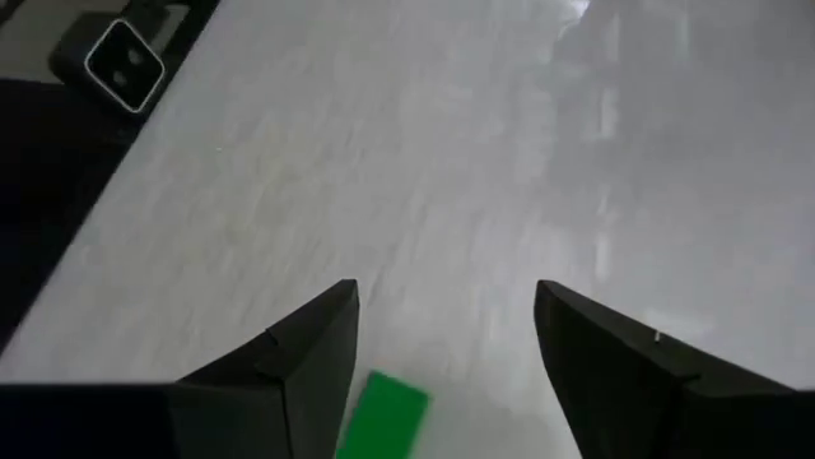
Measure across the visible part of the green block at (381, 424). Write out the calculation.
Physical size: about 3.0 cm
Edges: (354, 413), (414, 438)
Size in pixels = sqrt((414 - 354)^2 + (438 - 413)^2) = 65 px
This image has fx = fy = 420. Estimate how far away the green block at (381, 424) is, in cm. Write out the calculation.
Depth = focal length * physical size / size in pixels = 420 * 3.0 / 65 = 19.4 cm
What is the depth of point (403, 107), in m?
0.268
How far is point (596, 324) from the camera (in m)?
0.076
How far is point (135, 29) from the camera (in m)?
0.261
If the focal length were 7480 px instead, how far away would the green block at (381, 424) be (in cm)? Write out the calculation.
Depth = focal length * physical size / size in pixels = 7480 * 3.0 / 65 = 345.2 cm
